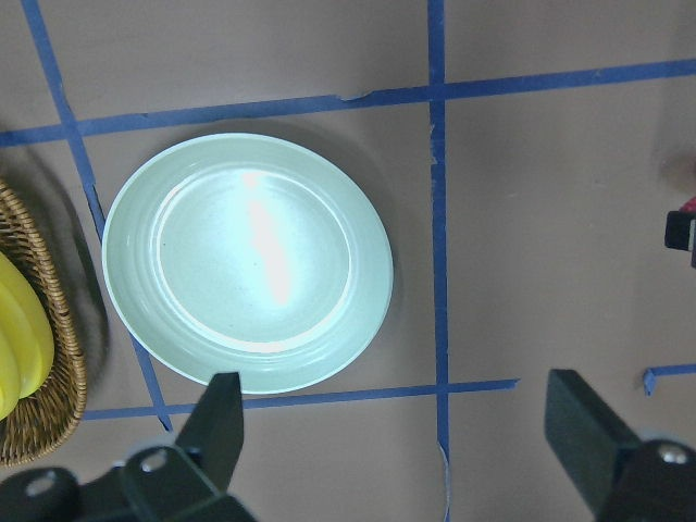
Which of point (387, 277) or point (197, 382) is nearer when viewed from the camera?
point (387, 277)

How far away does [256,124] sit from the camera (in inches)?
12.91

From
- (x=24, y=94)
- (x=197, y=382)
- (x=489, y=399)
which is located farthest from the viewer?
(x=489, y=399)

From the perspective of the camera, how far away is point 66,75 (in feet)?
1.03

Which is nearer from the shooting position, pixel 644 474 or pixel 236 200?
pixel 644 474

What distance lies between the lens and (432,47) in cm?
30.9

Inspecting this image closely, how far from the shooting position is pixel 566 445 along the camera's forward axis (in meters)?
0.13

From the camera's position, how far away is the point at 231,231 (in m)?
0.35

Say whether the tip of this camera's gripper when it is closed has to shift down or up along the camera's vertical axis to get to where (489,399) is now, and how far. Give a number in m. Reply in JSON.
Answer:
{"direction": "down", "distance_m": 0.078}

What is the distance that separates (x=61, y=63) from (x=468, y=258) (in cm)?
29.4

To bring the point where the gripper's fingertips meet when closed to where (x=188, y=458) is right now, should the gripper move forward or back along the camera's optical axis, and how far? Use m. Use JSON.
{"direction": "back", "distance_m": 0.053}

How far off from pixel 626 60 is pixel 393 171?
0.519ft

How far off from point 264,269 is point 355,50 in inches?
6.27

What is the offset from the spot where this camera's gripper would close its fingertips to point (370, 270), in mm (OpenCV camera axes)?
(-2, -31, 197)

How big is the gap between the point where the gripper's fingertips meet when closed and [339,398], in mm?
277

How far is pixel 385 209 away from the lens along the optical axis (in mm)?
353

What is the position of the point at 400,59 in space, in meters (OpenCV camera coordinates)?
(0.027, -0.123, 0.312)

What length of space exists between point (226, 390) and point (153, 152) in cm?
25.1

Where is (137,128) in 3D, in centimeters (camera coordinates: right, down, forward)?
(-14.1, -8.5, 32.9)

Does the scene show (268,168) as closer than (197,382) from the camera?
Yes

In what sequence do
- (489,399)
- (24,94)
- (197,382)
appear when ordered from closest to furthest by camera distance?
(24,94)
(197,382)
(489,399)

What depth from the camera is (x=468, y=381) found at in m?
0.42

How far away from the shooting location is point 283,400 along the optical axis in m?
0.42

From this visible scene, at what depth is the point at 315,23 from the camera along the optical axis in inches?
11.92

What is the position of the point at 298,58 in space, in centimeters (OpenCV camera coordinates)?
(-3.5, -12.3, 31.1)

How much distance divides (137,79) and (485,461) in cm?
41.1

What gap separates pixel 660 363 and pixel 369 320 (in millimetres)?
244
